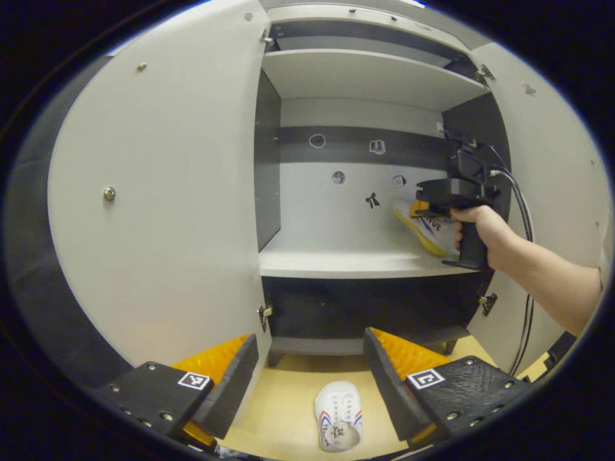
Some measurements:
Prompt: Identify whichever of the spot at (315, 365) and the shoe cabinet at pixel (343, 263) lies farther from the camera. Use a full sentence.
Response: Between the shoe cabinet at pixel (343, 263) and the spot at (315, 365), the one that lies farther from the camera is the spot at (315, 365).

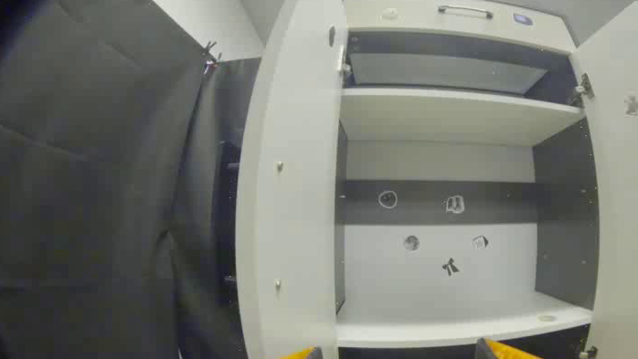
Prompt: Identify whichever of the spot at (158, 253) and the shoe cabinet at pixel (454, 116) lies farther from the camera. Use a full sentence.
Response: Between the shoe cabinet at pixel (454, 116) and the spot at (158, 253), the one that lies farther from the camera is the spot at (158, 253).

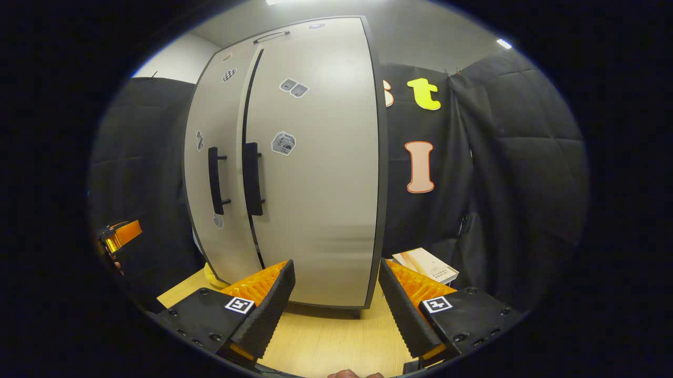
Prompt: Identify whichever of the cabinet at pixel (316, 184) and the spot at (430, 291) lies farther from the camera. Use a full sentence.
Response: Between the spot at (430, 291) and the cabinet at pixel (316, 184), the one that lies farther from the camera is the cabinet at pixel (316, 184).

